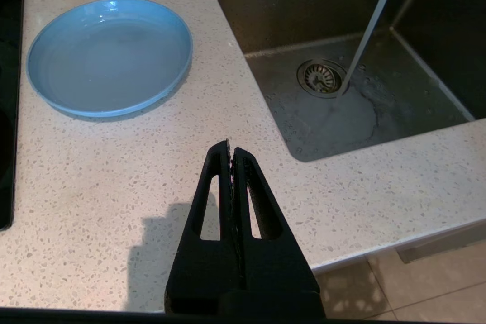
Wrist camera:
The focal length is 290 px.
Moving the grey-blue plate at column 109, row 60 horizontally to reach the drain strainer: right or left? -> right
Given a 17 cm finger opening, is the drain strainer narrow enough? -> yes
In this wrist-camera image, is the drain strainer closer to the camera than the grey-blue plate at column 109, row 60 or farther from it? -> farther
